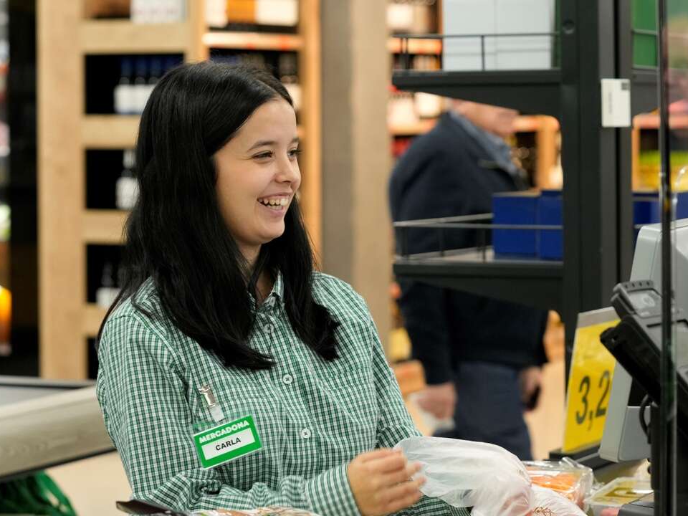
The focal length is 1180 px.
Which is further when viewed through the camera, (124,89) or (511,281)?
(124,89)

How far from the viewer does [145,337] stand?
5.20 feet

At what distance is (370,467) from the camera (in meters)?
1.49

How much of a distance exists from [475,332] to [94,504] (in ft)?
6.32

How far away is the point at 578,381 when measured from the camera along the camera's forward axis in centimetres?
197

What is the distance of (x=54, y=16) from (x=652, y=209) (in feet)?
12.9

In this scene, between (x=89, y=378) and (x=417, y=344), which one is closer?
(x=417, y=344)

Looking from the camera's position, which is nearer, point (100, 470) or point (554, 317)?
point (100, 470)

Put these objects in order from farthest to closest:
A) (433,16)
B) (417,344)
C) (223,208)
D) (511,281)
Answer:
1. (433,16)
2. (417,344)
3. (511,281)
4. (223,208)

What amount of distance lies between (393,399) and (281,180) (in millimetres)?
400

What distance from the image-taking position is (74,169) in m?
5.84

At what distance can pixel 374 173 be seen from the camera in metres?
6.39

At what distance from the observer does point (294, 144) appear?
176cm

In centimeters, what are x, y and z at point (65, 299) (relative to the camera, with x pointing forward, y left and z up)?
(591, 139, -21)

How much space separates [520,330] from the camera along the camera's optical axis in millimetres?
3657

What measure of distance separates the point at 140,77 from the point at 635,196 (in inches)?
146

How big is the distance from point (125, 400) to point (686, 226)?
749 mm

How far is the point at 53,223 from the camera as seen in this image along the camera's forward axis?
19.3 feet

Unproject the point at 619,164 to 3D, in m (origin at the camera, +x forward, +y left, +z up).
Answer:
(2.39, -0.56, 0.19)

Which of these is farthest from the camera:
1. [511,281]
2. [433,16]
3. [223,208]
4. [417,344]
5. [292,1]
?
[433,16]

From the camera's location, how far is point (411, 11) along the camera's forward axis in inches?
302

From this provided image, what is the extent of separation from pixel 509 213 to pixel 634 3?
1.85 feet

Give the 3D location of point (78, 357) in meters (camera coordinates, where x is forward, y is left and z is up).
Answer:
(5.92, 1.33, -0.50)
